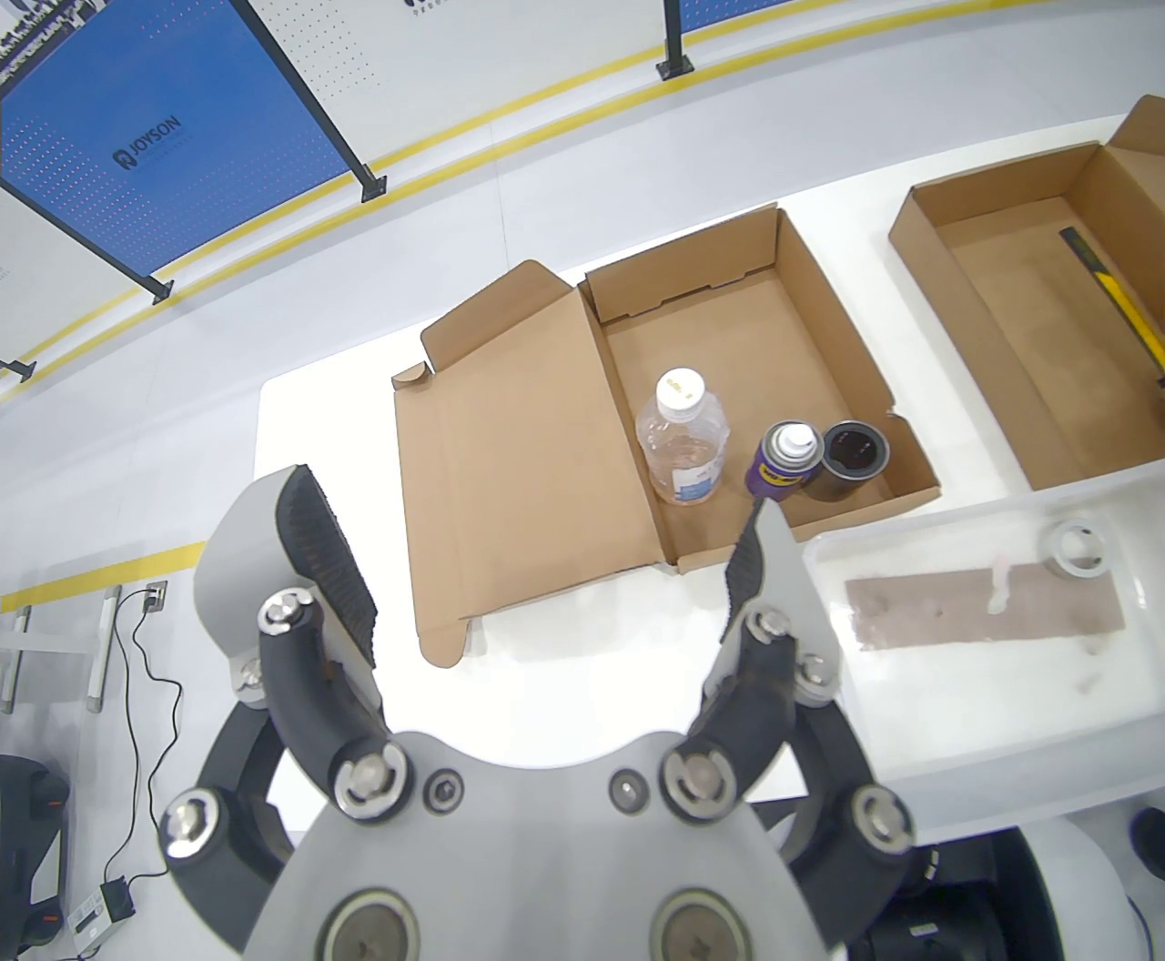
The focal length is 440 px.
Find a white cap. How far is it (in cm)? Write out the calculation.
Pixel: (681, 389)
Endpoints: (680, 368), (680, 422)
Apparent size = 422 − 368 = 54 px
Physical size ≈ 3.5 cm
Distance from the camera = focal length × physical size / apparent size = 440 × 3.5 / 54 = 28.5 cm
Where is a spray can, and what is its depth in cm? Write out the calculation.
Pixel: (790, 449)
Endpoints: (757, 449), (813, 473)
Apparent size = √((813 − 757)² + (473 − 449)²) = 61 px
Physical size ≈ 4.4 cm
Distance from the camera = focal length × physical size / apparent size = 440 × 4.4 / 61 = 31.7 cm
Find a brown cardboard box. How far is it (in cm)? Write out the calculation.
Pixel: (523, 471)
Endpoints: (403, 492), (859, 337)
Apparent size = √((859 − 403)² + (492 − 337)²) = 482 px
Physical size ≈ 48.9 cm
Distance from the camera = focal length × physical size / apparent size = 440 × 48.9 / 482 = 44.6 cm
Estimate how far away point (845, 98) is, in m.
1.487
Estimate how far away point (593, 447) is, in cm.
41.6
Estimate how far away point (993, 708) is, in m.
0.319
